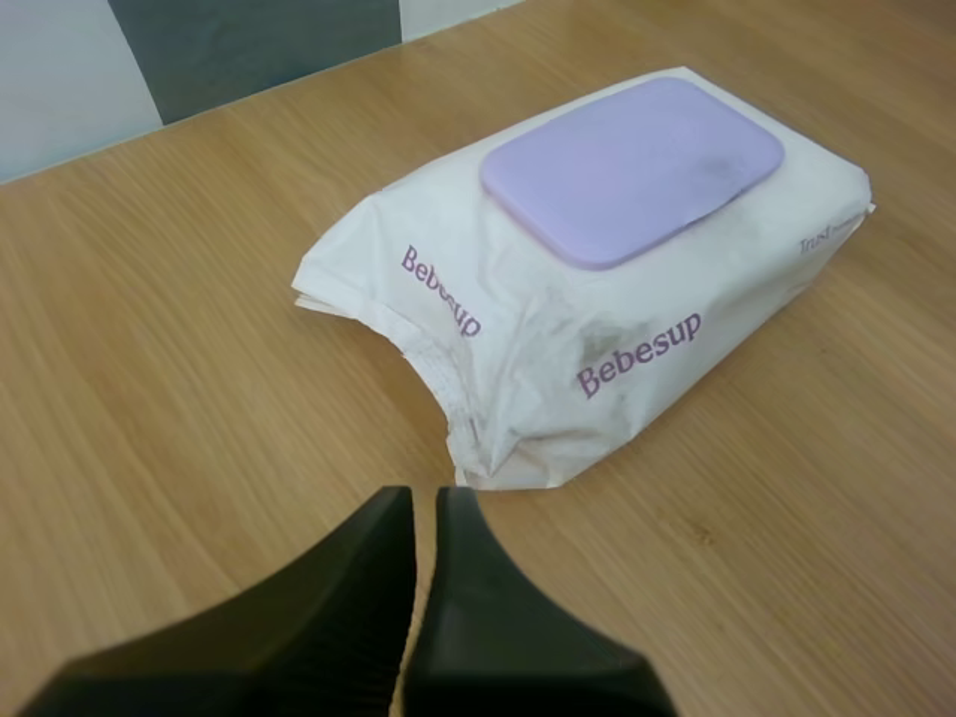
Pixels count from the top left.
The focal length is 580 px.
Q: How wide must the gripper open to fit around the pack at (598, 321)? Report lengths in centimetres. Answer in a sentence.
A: Width-wise, the pack at (598, 321) comes in at 12.1 centimetres.
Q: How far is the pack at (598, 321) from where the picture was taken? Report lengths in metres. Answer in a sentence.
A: Along the camera's viewing axis, the pack at (598, 321) is 0.182 metres out.
